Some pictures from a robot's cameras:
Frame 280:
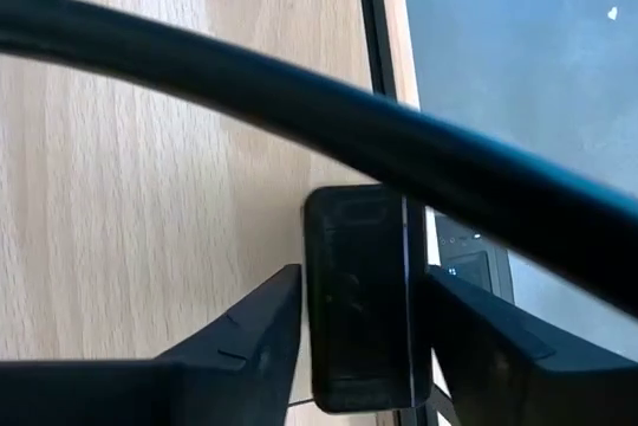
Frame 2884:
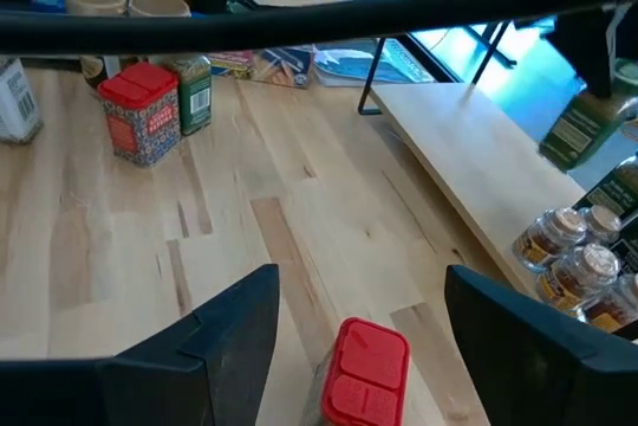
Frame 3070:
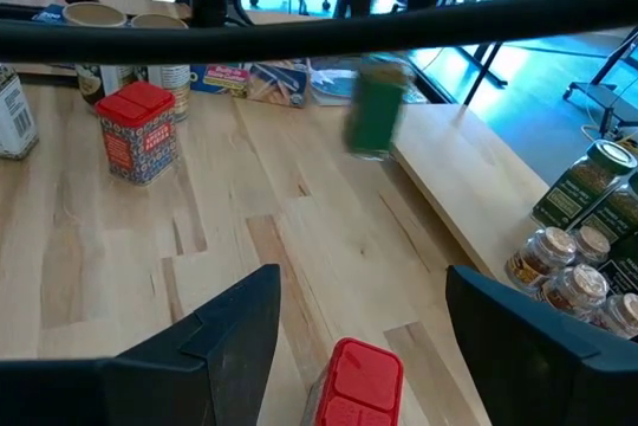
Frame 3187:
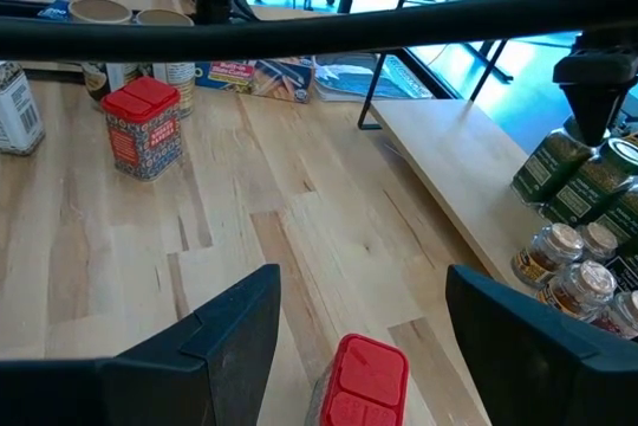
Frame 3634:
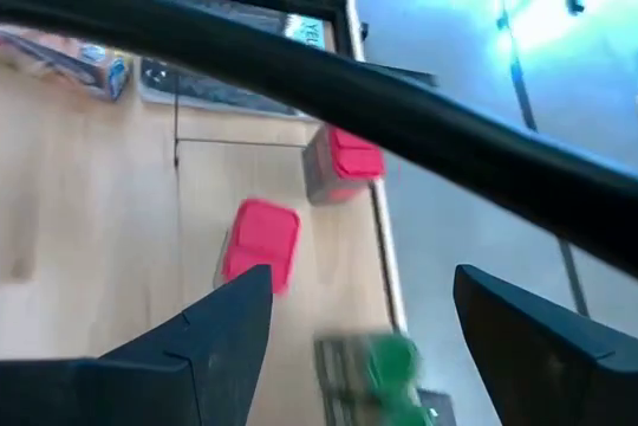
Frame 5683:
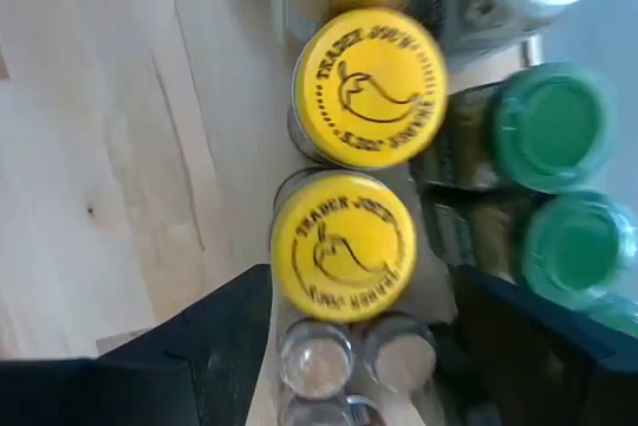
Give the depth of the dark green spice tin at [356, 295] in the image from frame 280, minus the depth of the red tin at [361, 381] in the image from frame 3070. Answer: -14.1 cm.
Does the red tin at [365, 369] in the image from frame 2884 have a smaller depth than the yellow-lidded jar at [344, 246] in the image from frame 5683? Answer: No.
